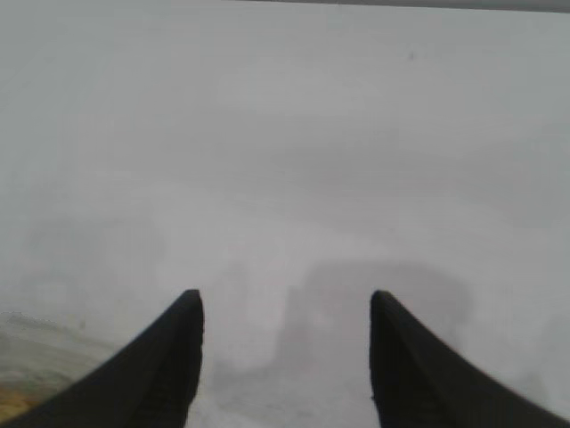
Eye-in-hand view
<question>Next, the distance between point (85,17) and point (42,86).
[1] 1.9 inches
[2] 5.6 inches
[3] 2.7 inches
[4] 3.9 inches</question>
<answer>3</answer>
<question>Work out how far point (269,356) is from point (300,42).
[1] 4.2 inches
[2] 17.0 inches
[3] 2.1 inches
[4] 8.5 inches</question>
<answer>4</answer>
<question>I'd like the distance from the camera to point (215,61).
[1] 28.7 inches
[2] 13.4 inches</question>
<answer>2</answer>
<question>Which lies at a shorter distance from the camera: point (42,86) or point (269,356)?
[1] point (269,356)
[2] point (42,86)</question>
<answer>1</answer>
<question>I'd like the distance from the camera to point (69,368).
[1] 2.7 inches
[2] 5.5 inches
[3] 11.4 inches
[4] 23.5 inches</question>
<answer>3</answer>
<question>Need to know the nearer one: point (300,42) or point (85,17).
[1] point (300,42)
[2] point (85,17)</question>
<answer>1</answer>
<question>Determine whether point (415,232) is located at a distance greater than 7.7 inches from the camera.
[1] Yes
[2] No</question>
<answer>1</answer>
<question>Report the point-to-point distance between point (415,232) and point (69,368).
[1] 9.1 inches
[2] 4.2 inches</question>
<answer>1</answer>
